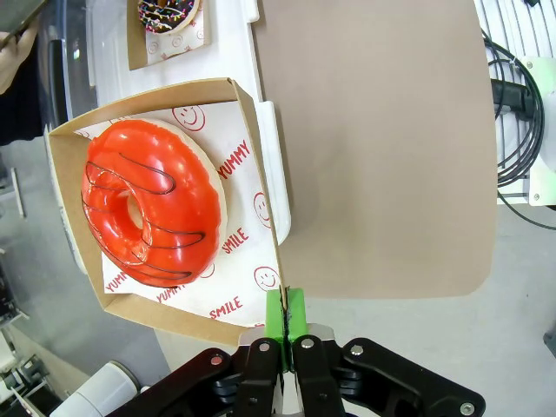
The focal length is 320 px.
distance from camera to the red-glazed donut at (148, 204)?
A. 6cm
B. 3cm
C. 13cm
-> C
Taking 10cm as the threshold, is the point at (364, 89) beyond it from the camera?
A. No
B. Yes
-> B
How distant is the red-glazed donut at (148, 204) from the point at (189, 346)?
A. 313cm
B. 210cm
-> B
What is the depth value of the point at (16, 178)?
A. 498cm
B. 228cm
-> B
